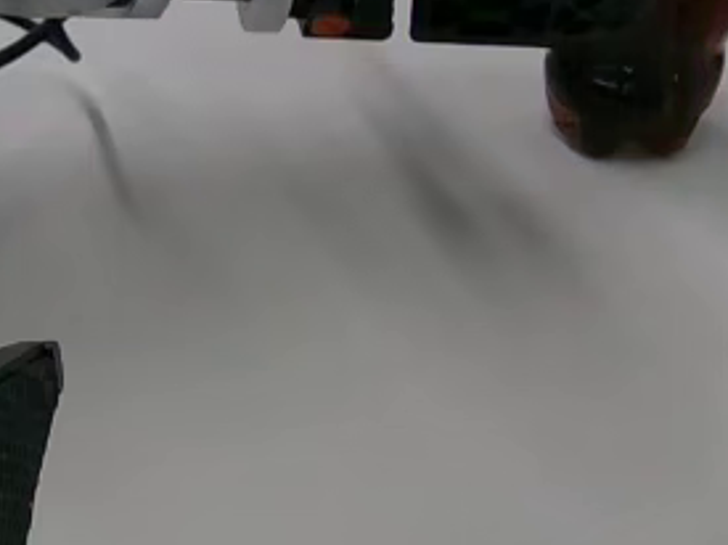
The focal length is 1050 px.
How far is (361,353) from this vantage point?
1.040ft

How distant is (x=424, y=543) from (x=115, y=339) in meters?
0.117

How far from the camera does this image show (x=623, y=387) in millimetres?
310

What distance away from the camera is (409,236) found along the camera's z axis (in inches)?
14.19

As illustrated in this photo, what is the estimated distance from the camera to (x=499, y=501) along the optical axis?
27.5cm

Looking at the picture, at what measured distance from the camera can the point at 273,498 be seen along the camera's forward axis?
27.4 cm

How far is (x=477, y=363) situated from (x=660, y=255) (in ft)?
0.284

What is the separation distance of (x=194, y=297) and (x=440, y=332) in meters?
0.080

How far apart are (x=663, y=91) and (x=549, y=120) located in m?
0.057

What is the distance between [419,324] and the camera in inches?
12.88

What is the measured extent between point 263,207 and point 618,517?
167 millimetres

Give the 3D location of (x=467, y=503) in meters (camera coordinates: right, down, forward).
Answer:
(0.027, 0.061, 0.274)

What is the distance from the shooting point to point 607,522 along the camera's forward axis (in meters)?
0.271

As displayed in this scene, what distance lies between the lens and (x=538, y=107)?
0.428m

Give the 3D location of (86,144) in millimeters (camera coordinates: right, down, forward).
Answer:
(-108, -50, 399)

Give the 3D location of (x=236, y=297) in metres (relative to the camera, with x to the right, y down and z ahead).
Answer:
(-0.041, 0.008, 0.335)

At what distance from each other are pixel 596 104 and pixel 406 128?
0.076m

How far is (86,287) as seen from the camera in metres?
0.335

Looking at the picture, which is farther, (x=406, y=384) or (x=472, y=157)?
(x=472, y=157)
